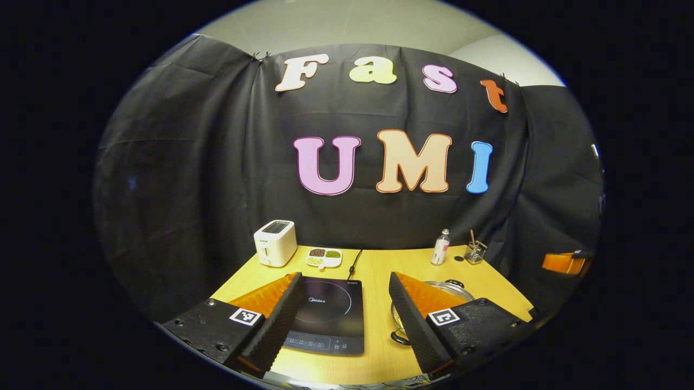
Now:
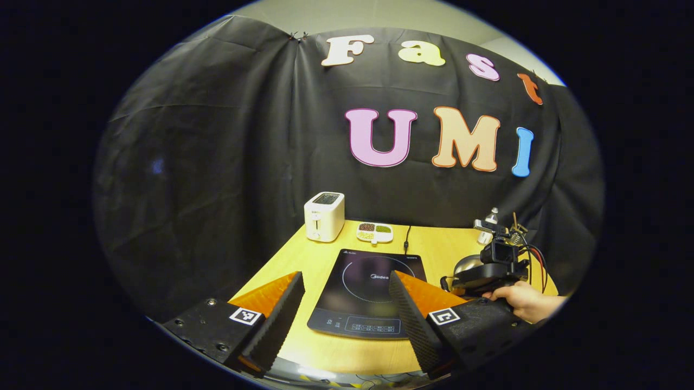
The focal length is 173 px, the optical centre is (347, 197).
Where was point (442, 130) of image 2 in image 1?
[386, 155]
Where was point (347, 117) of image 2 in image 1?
[295, 146]
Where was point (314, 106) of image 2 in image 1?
[266, 134]
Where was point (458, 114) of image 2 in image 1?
[404, 136]
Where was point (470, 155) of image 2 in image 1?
[417, 178]
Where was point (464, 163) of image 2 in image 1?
[411, 187]
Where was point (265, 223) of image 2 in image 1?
[226, 249]
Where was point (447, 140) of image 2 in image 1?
[391, 164]
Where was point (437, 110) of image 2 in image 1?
[380, 134]
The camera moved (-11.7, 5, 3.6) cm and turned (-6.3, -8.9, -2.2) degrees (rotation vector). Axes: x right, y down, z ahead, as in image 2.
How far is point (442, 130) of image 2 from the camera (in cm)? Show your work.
Same point in image 1: (386, 155)
Lens distortion: too large to triangulate
Estimated depth ≈ 60.2 cm
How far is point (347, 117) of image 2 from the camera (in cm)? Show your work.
Same point in image 1: (295, 146)
Lens distortion: too large to triangulate
Estimated depth ≈ 72.2 cm
